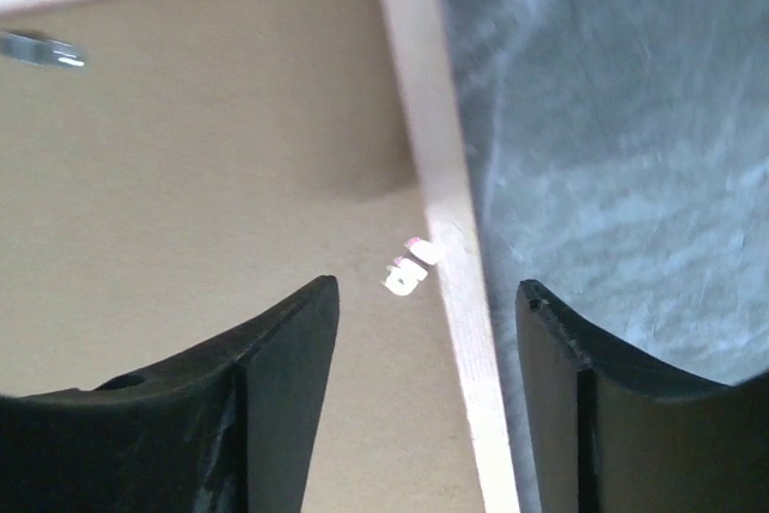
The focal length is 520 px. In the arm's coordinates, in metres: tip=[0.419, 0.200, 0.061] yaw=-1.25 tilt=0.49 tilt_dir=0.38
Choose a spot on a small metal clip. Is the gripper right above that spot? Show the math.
Small metal clip: at (26, 47)
Going straight down, the gripper lands at: (435, 227)
Error right in the image: about -0.132 m
Error up in the image: about 0.064 m
Image right, in the arm's axes = (cos(yaw), sin(yaw)) = (cos(-1.25), sin(-1.25)) = (0.315, -0.949)
Image up, in the arm's axes = (-sin(yaw), cos(yaw)) = (0.949, 0.315)
Move = error right * image right + error up * image up = -0.132 * (0.315, -0.949) + 0.064 * (0.949, 0.315) = (0.019, 0.145) m
Target = tip + move = (0.419, 0.200) + (0.019, 0.145) = (0.438, 0.345) m
Distance to move = sqrt(0.019^2 + 0.145^2) = 0.146 m
Lined up (within 0.02 m)? 0.146 >= 0.02, so no
